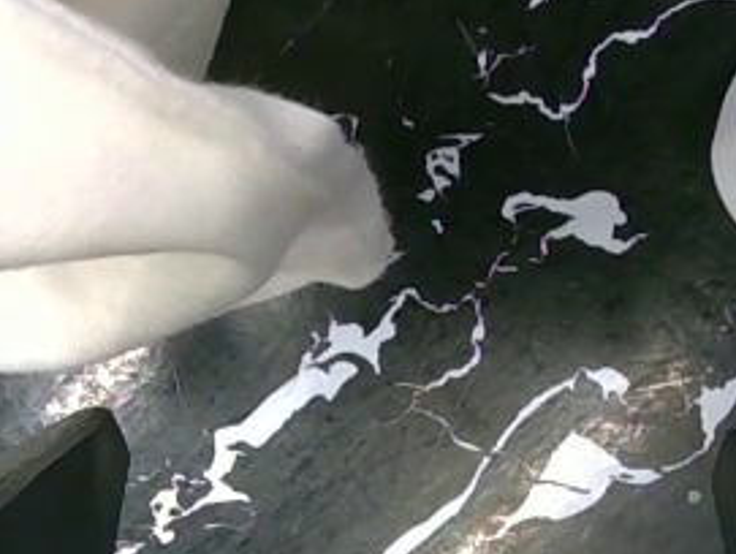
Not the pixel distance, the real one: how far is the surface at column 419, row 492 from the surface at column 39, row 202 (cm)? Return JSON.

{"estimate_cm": 10.1}

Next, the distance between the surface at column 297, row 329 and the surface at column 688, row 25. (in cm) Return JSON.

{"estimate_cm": 8.1}

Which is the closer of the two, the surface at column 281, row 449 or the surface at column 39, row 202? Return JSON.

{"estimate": "surface at column 39, row 202"}

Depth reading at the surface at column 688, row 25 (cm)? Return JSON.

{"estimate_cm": 16.8}

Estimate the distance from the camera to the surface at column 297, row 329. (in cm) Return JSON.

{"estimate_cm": 18.4}

